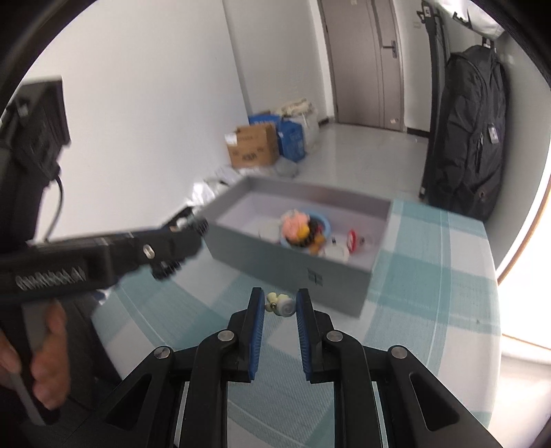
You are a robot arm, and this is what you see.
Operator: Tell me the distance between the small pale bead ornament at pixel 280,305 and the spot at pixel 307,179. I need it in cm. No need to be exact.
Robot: 121
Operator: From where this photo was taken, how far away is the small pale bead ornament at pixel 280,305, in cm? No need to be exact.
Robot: 11
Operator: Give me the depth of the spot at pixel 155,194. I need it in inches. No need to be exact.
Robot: 37
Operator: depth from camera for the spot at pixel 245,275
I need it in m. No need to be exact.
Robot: 0.22
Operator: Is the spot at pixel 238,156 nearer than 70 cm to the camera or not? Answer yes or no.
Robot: no
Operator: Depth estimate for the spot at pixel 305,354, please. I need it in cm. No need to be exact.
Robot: 7
